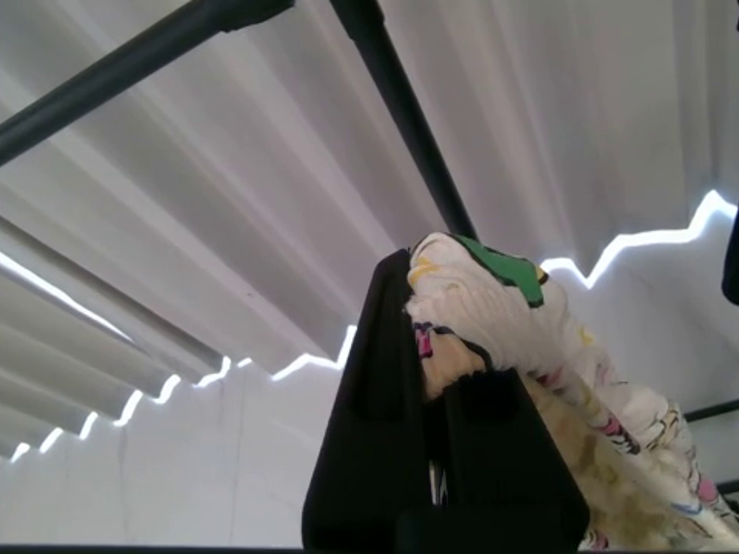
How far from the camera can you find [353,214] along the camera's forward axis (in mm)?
1169

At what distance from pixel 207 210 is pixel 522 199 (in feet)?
2.368

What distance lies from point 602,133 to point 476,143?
0.262 meters

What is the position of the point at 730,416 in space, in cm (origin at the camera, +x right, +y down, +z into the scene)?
(73.9, 28.6, 101.3)

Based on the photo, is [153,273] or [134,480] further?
[134,480]

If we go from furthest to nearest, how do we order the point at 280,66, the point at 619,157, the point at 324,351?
the point at 324,351 > the point at 619,157 > the point at 280,66

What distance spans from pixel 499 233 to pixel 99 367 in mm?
1291

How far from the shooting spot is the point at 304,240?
1.210m

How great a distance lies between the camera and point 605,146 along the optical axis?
1.070 m

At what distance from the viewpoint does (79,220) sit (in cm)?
107.9

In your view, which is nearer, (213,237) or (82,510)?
(213,237)

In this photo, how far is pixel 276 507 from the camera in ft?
4.351

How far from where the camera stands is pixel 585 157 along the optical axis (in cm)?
107.8

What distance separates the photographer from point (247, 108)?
929 millimetres

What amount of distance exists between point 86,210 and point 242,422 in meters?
0.776

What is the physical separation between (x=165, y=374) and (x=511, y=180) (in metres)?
1.260

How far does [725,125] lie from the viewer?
3.519ft

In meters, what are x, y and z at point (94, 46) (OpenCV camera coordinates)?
(-0.447, -0.374, 0.810)

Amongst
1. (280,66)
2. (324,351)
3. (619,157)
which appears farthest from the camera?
(324,351)

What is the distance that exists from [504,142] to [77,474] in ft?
5.683

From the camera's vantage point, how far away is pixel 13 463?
1.865m

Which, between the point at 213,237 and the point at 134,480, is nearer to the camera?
the point at 213,237

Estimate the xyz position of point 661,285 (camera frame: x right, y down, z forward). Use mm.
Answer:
(720, 22, 1229)
